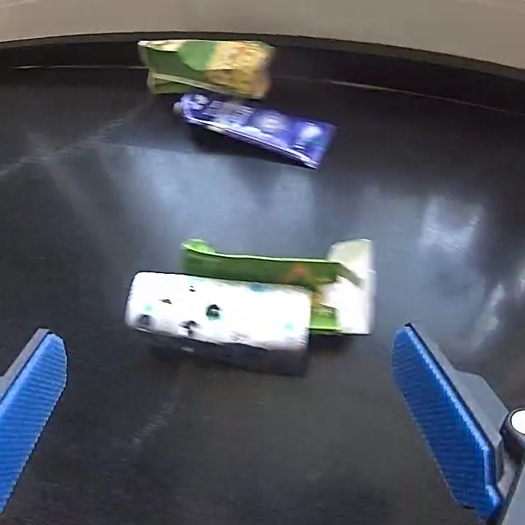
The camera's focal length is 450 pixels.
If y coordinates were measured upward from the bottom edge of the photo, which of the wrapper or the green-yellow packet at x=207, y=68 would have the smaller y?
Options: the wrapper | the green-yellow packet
the wrapper
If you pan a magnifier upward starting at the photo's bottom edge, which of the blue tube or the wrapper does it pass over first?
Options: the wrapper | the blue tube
the wrapper
